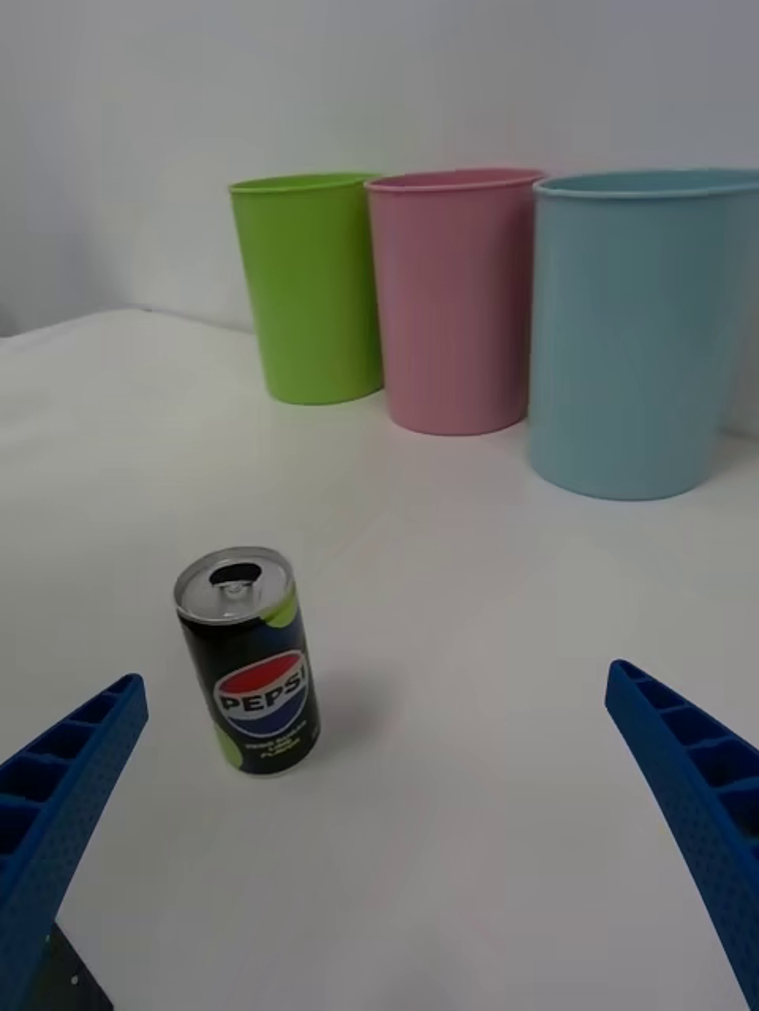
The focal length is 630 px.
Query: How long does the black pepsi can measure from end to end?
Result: 11.1 cm
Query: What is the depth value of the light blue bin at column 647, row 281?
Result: 40.1 cm
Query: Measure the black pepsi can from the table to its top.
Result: 9.9 cm
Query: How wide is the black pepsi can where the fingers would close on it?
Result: 4.8 cm
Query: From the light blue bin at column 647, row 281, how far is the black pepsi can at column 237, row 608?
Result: 33.3 cm
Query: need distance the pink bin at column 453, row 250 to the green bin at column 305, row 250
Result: 16.6 cm
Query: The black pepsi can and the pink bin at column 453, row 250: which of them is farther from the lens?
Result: The pink bin
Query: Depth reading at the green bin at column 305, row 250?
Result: 60.6 cm
